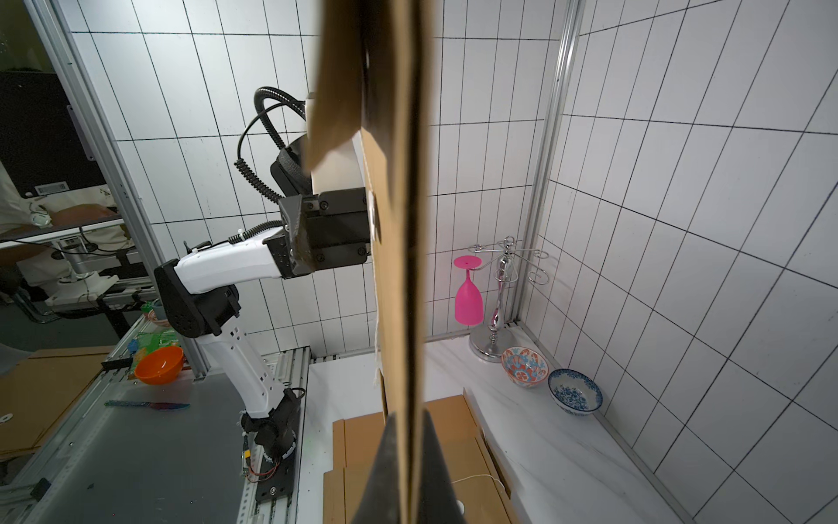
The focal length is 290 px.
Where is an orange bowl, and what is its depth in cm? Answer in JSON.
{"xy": [158, 368], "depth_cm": 80.9}
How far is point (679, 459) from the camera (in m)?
0.558
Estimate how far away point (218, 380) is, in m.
0.830
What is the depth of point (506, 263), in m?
0.801
